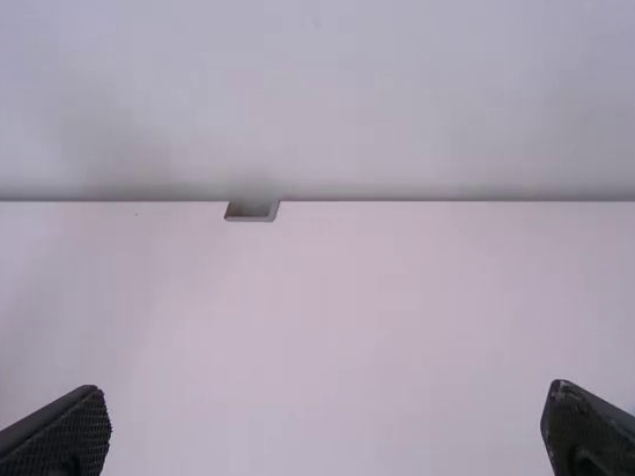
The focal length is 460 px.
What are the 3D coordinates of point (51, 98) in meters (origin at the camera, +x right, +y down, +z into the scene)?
(-0.299, -0.157, 0.508)

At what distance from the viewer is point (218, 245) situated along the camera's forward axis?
516mm

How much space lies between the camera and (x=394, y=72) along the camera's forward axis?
1.347 ft

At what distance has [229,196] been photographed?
584 millimetres

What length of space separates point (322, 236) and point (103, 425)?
407mm

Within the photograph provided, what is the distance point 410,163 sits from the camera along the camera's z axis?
0.49 metres

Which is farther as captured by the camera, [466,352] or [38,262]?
[38,262]

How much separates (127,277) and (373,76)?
0.34 m

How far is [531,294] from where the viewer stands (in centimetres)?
40.7

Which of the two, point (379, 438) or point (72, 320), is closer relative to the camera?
point (379, 438)

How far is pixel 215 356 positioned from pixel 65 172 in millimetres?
359

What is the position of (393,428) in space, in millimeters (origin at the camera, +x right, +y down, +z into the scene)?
(61, 152, 360)

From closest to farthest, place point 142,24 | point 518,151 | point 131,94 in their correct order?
point 142,24
point 518,151
point 131,94

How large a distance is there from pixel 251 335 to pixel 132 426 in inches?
5.18

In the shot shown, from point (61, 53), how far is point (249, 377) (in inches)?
14.71

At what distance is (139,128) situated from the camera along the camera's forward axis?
520 millimetres

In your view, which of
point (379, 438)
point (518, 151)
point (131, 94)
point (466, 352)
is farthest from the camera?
point (131, 94)

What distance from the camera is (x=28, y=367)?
0.46m

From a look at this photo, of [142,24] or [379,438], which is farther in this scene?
[142,24]

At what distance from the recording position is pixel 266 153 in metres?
0.52

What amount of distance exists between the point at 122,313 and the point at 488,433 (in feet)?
1.23

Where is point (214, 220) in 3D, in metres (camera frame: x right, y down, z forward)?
(-0.123, -0.021, 0.543)

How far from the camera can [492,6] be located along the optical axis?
0.35 meters
